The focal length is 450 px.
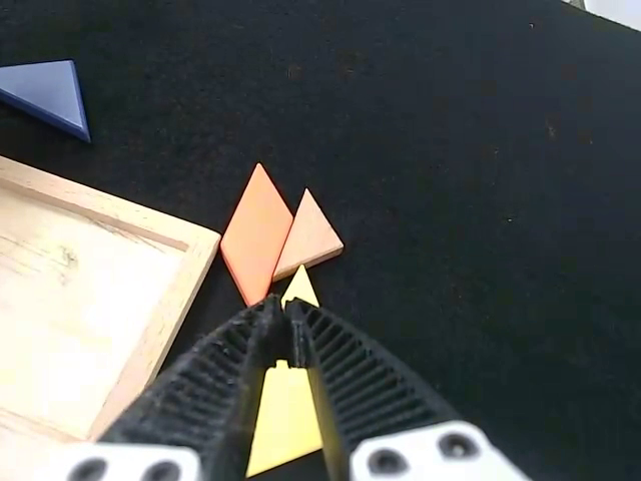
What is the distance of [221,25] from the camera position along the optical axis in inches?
10.03

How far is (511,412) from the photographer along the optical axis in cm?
17.9

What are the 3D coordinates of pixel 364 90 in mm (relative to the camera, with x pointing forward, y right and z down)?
(251, 27, -78)

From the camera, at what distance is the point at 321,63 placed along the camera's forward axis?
0.255 meters

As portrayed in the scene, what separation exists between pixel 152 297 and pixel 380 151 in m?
0.129

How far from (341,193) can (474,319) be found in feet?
0.265

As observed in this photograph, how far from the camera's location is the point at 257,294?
0.576 ft

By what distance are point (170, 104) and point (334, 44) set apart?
4.07 inches

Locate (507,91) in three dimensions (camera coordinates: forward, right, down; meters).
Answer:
(0.274, 0.116, -0.085)

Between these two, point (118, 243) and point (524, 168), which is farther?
point (524, 168)

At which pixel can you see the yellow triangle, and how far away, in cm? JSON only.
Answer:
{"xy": [285, 422], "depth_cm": 15.8}

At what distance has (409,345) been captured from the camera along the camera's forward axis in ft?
0.604

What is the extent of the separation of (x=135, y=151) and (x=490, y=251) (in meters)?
0.169

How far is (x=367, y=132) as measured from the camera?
236 mm

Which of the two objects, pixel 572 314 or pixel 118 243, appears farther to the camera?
pixel 572 314

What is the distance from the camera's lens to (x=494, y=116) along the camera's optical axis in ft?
0.855

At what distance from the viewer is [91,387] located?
6.06 inches

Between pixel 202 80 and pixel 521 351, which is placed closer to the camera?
pixel 521 351
